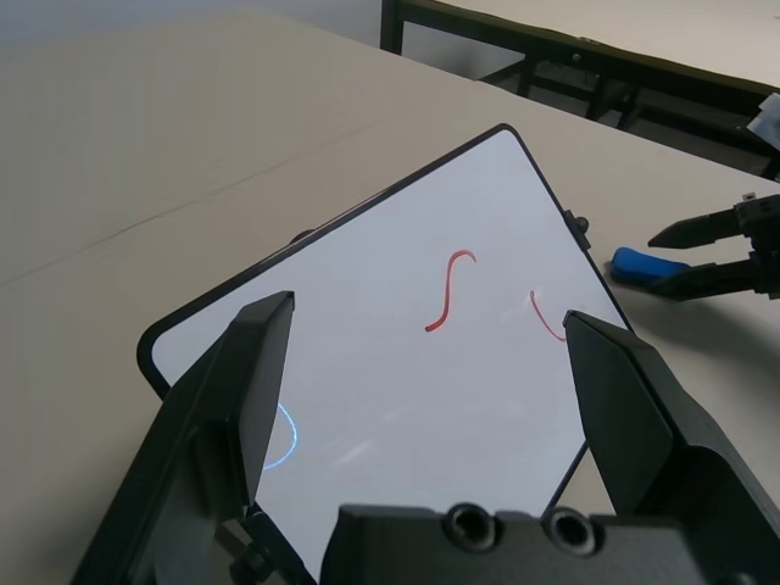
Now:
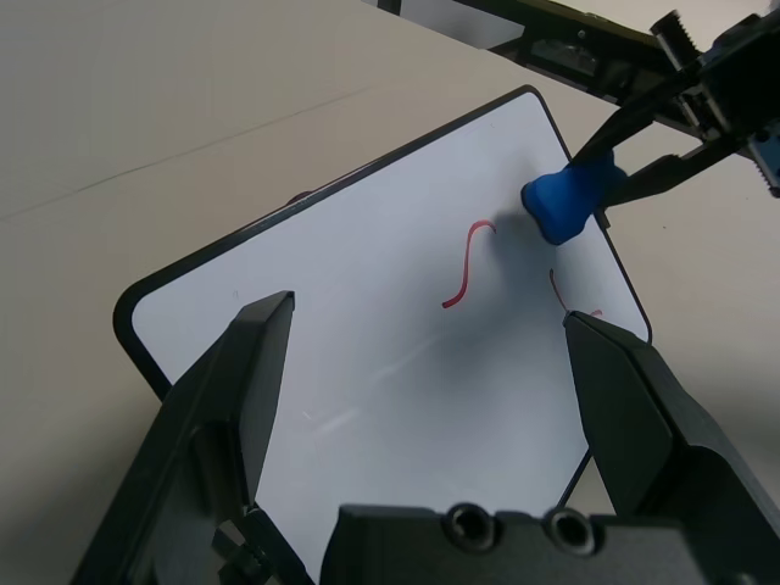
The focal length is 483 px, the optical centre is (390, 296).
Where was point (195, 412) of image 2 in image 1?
on the gripper
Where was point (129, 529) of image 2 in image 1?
on the gripper
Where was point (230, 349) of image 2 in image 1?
on the gripper
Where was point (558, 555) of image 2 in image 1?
on the gripper
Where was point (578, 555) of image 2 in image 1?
on the gripper
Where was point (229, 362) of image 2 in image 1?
on the gripper
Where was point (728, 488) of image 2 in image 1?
on the gripper
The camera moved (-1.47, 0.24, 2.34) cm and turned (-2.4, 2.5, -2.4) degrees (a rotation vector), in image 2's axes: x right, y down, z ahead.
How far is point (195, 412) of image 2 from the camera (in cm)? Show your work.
In image 1: it moves with the camera, so can't triangulate
Estimated depth ≈ 7.8 cm
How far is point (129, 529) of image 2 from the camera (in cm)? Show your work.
In image 1: it moves with the camera, so can't triangulate
Estimated depth ≈ 6.1 cm
